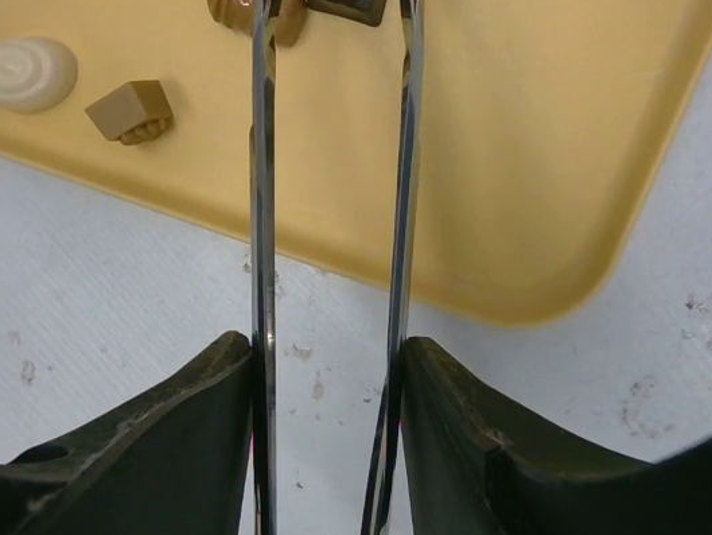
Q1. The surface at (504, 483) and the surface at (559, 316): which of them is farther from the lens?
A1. The farther one is the surface at (559, 316).

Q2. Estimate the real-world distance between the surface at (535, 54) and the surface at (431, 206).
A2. Just about 6.0 centimetres.

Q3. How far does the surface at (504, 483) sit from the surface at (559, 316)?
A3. Roughly 15.1 centimetres in a straight line.

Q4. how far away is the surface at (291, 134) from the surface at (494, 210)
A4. Just about 7.8 centimetres.

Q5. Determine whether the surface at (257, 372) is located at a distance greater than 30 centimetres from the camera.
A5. no

